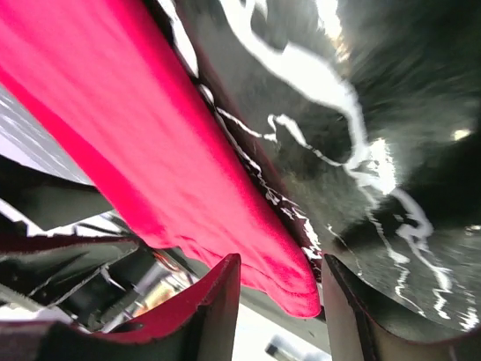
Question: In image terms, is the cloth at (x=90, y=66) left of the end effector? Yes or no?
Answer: Yes

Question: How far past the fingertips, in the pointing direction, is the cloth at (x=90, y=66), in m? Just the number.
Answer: 0.039

